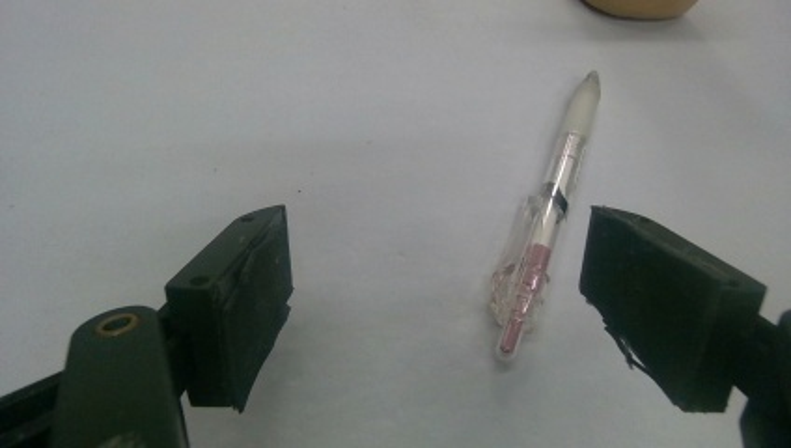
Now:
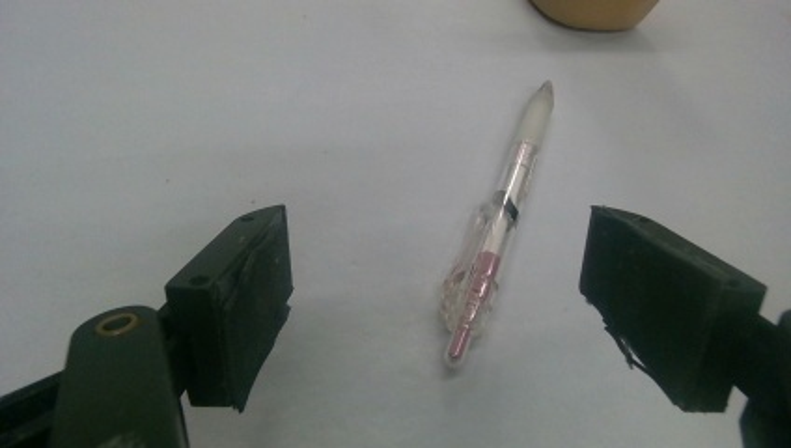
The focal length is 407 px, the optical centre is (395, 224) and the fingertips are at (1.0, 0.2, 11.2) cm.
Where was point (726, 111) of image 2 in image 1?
[783, 101]
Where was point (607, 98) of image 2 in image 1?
[655, 88]
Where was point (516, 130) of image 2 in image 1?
[562, 121]
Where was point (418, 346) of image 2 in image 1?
[468, 339]
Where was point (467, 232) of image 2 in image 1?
[514, 224]
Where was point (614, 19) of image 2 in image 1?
[662, 8]
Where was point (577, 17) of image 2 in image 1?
[622, 7]
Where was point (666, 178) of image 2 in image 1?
[720, 171]
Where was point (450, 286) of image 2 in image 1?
[499, 279]
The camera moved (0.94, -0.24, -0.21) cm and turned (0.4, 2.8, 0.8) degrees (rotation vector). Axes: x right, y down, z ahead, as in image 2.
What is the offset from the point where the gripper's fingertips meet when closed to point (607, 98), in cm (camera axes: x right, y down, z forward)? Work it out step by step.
In image 1: (655, 88)
Lens distortion: small, but the shift is too small to rely on once the turn is undone
Estimated depth ≈ 21.7 cm
Right of the camera = (x − centre x) × depth ÷ focal length = (607 − 395) × 21.7 ÷ 407 = 11.3 cm
Down from the camera = (y − centre y) × depth ÷ focal length = (98 − 224) × 21.7 ÷ 407 = -6.7 cm
From the fingertips = (right, down, depth) − fingertips = (11.3, -6.7, 21.7) − (1.0, 0.2, 11.2) = (10.3, -6.9, 10.5) cm
If I closed now, would that point be between the fingertips? no
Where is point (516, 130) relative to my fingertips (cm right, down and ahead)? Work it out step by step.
In image 1: (562, 121)
Lens distortion: small
With the camera's turn undone = (562, 121) rotated by (-0.4, -2.8, -0.8) degrees = (538, 124)
Shift in x = 538 − 516 = 22 px
Pixels from centre = 538 − 395 = 143 px
Depth = (focal length × move right − pixels from centre × move ahead) ÷ shift = (407 × 0.94 − 143 × (-0.21)) ÷ 22 = (382.58 − (-30.03)) ÷ 22 = 412.61 ÷ 22 = 18.8 cm
Right of the camera = (x − centre x) × depth ÷ focal length = (516 − 395) × 18.8 ÷ 407 = 5.6 cm
Down from the camera = (y − centre y) × depth ÷ focal length = (130 − 224) × 18.8 ÷ 407 = -4.3 cm
From the fingertips = (right, down, depth) − fingertips = (5.6, -4.3, 18.8) − (1.0, 0.2, 11.2) = (4.6, -4.5, 7.6) cm
If I closed now, would that point be between the fingertips? no
